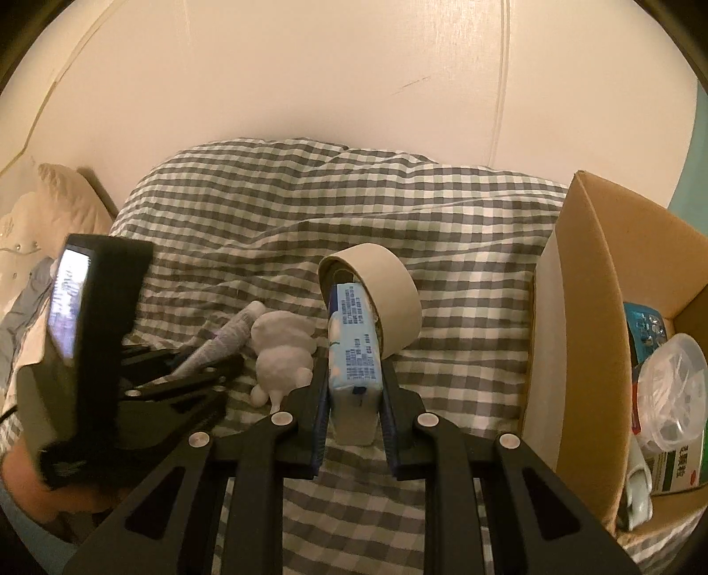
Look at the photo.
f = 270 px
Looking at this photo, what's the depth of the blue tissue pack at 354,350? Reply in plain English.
Along the camera's viewing axis, the blue tissue pack at 354,350 is 10.7 cm out.
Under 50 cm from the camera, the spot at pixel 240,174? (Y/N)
Y
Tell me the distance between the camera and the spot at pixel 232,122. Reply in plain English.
From the viewpoint of this photo, the spot at pixel 232,122 is 29.5 cm away.
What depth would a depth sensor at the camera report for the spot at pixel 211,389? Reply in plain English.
As far as I can tell, the spot at pixel 211,389 is 13.7 cm from the camera.
